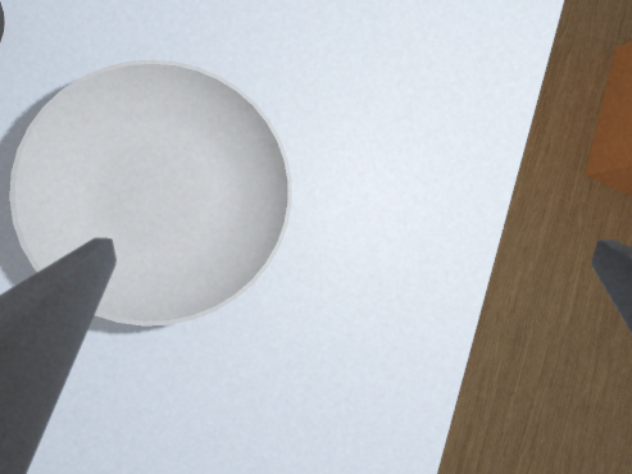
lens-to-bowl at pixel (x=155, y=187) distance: 37 centimeters
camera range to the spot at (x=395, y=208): 42 centimeters
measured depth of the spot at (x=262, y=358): 39 centimeters
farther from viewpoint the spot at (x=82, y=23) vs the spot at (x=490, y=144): the spot at (x=490, y=144)
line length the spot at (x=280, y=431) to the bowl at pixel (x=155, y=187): 20 centimeters
